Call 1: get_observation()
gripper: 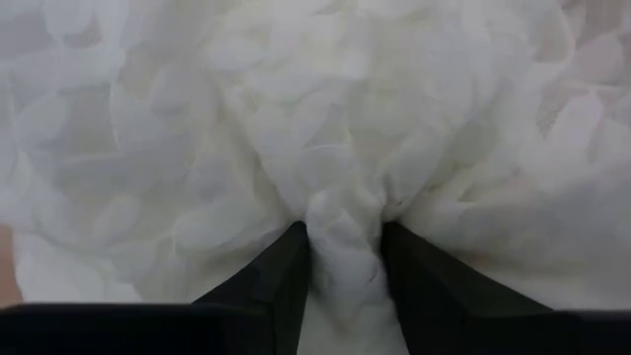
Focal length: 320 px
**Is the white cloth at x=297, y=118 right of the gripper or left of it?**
left

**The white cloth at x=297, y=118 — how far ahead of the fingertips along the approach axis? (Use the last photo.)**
approx. 1.7 cm

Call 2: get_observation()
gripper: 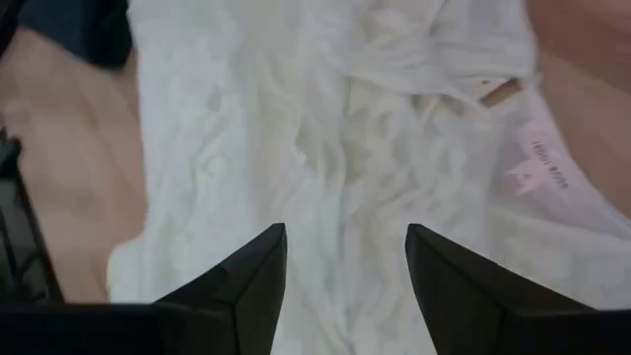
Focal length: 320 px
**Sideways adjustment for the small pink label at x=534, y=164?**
right 10.7 cm

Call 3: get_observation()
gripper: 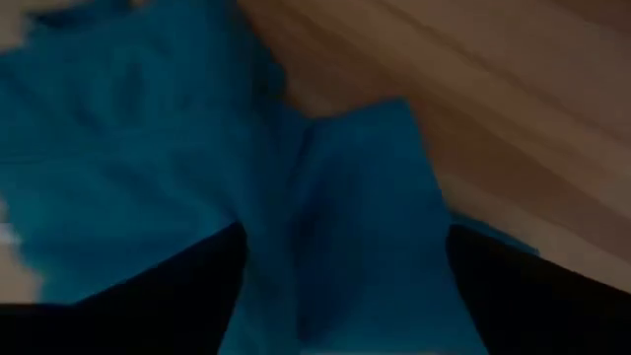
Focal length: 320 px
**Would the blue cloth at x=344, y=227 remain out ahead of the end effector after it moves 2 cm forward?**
yes

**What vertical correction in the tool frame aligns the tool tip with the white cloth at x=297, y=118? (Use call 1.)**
up 3.6 cm

